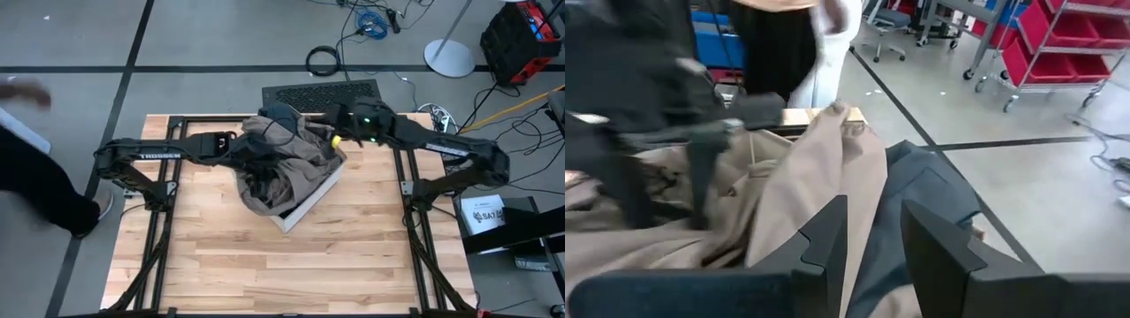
Checking: how far is the spot at pixel <1104, 213> from my camera right now in m? Round it. Leave out the unit. Answer: 1.8
Hey, which is nearer the camera, the spot at pixel <954, 45> or the spot at pixel <1070, 246>? Answer: spot at pixel <1070, 246>
Please determine whether the spot at pixel <795, 241> is closer to the camera than the spot at pixel <1013, 53>. Return a boolean. Answer: True
